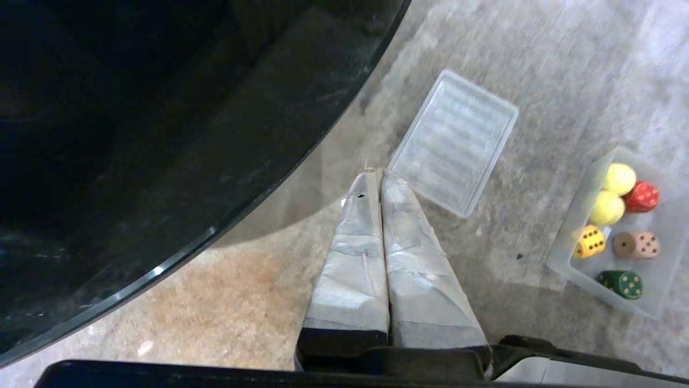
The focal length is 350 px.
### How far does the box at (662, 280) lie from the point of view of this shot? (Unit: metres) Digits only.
0.616

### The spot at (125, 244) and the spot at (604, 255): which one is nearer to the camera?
spot at (125, 244)

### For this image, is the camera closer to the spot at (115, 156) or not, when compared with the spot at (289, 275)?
Yep.

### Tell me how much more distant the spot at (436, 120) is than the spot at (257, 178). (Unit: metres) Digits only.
0.504

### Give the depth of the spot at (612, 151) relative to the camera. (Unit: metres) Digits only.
0.668

